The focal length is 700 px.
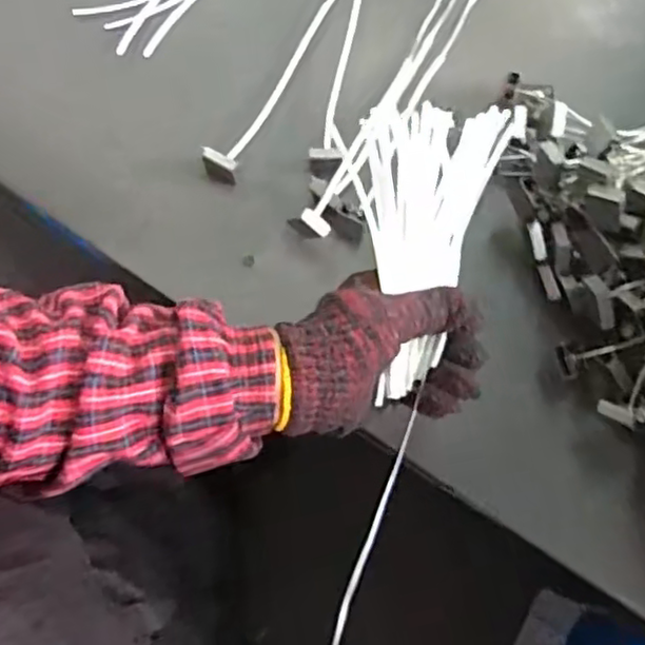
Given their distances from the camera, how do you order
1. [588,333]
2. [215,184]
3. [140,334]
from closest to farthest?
[140,334], [588,333], [215,184]

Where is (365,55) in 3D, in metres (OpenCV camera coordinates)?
(0.042, -0.259, 0.648)

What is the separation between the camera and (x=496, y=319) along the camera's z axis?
1.968 ft

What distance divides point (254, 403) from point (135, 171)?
0.310 meters

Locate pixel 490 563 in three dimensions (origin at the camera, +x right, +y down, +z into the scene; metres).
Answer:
(0.272, 0.377, 1.151)

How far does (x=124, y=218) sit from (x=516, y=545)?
84.1 cm

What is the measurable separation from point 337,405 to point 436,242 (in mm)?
122

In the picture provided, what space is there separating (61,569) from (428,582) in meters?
0.955

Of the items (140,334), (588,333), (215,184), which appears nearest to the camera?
(140,334)

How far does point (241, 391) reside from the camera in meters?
0.398

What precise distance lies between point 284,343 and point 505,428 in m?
0.261

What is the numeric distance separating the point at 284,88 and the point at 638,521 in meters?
0.474

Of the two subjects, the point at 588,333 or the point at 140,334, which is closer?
the point at 140,334

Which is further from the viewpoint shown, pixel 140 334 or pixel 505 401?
pixel 505 401

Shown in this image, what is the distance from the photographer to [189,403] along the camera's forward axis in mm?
377

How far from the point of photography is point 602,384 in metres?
0.553

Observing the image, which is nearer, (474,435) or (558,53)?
(474,435)

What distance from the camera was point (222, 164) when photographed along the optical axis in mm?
602

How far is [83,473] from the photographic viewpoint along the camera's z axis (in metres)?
0.385

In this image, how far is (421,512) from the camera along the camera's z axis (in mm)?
1201

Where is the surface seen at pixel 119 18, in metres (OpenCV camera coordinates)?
(-0.197, -0.297, 0.667)

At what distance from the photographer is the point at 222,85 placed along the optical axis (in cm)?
64.6

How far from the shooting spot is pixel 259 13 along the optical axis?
26.12 inches
